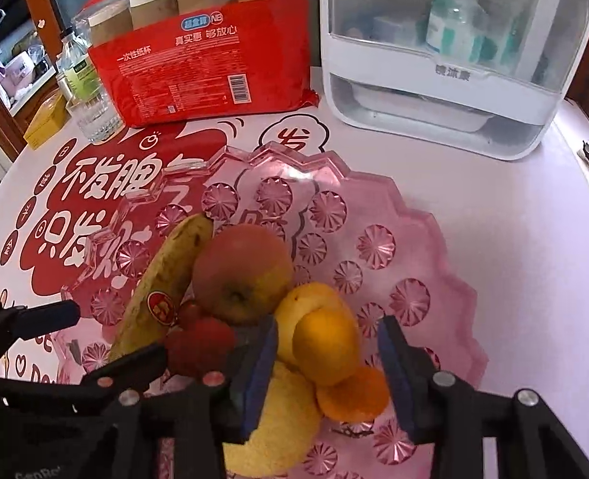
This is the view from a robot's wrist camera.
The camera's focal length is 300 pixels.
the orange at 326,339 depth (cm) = 12.4
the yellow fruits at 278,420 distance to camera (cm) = 12.2
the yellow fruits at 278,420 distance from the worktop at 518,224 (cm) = 27.4
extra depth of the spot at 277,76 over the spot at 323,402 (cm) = 16.2
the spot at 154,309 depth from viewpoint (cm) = 17.7
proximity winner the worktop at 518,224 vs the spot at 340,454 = spot at 340,454
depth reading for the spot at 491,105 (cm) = 20.4
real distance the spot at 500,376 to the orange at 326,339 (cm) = 16.0
